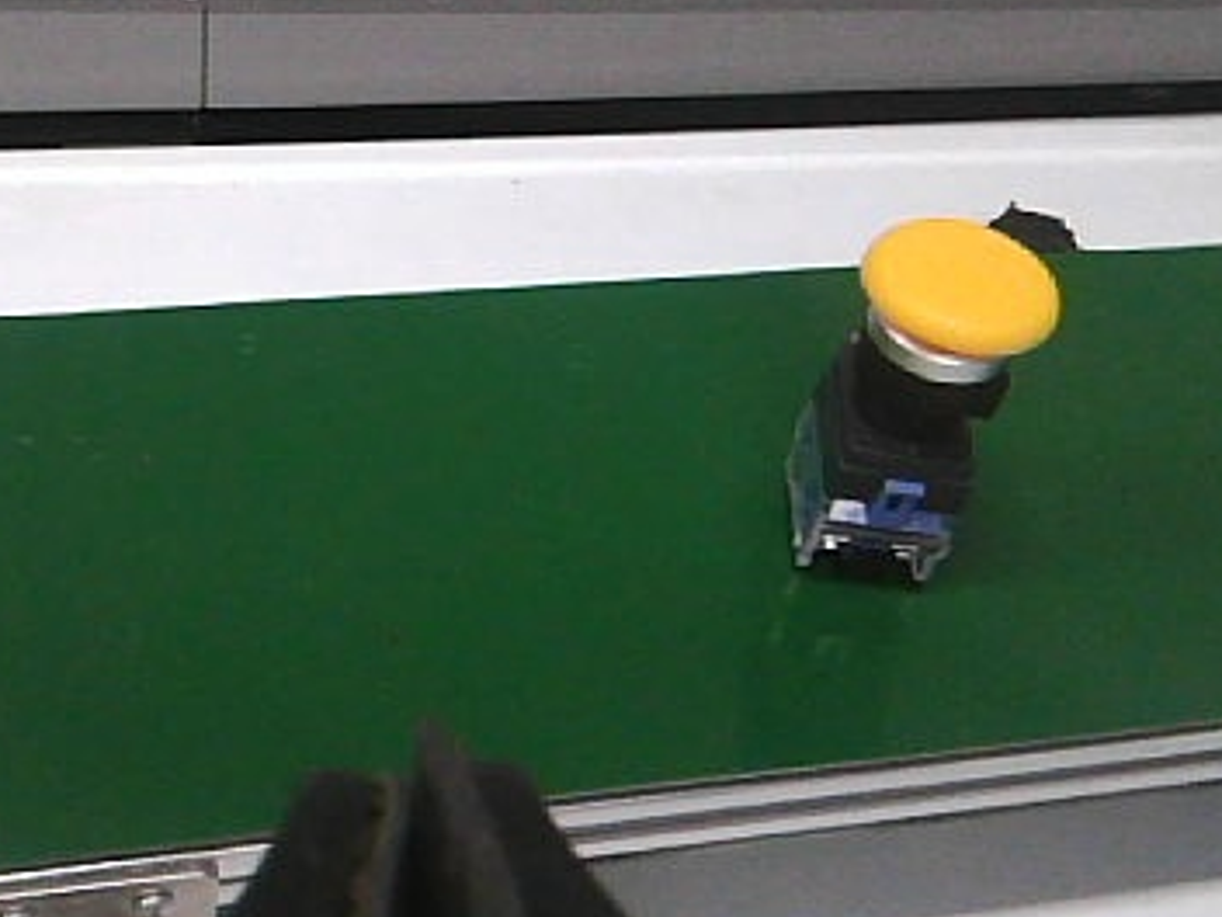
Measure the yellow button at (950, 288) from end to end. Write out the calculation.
True span ≈ 3.7 cm
Opposite edges: (866, 288), (1057, 288)
Apparent span = 1057 − 866 = 191 px
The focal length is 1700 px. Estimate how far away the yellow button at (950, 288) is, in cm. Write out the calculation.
Depth = focal length × true span ÷ apparent span = 1700 × 3.7 ÷ 191 = 32.9 cm
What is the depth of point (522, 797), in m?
0.108
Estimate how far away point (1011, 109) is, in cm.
63.2
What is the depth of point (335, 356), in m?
0.407
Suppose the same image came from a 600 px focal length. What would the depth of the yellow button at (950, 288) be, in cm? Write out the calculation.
Depth = focal length × true span ÷ apparent span = 600 × 3.7 ÷ 191 = 11.6 cm
